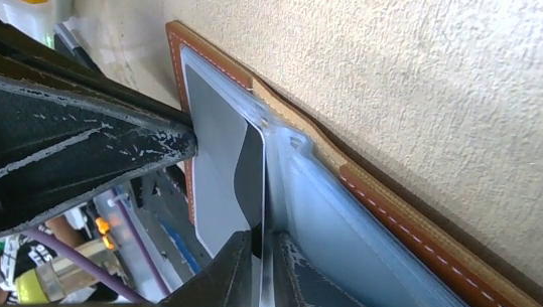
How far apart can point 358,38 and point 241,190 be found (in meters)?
0.077

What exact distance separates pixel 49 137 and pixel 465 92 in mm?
136

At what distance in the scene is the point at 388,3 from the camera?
7.6cm

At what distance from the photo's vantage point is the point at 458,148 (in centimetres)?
7.4

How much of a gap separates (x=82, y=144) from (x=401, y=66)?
4.74 inches

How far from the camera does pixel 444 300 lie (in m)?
0.081

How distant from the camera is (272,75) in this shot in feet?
0.386

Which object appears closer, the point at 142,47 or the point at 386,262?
the point at 386,262

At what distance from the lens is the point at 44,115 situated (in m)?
0.147

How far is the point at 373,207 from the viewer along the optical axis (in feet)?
0.305

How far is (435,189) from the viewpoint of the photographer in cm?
8.3

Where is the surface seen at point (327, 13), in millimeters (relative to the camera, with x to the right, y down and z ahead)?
(11, -28, 90)

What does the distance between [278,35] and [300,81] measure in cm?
1.2

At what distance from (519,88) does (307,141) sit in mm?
52

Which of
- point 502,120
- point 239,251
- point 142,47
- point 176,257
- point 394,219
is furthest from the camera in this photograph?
point 176,257

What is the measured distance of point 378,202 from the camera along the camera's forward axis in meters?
0.092

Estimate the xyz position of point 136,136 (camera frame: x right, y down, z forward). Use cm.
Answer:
(-4.9, -0.6, 16.0)

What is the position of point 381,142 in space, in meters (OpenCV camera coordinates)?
(0.023, -0.002, 0.091)

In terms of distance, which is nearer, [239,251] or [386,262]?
[386,262]

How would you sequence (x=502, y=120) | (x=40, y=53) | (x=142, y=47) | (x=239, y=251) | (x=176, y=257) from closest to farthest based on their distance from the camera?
1. (x=502, y=120)
2. (x=239, y=251)
3. (x=40, y=53)
4. (x=142, y=47)
5. (x=176, y=257)

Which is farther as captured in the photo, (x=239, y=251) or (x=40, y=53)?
(x=40, y=53)

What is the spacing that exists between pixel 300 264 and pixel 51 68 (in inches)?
4.32

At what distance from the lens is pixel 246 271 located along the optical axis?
0.354 feet
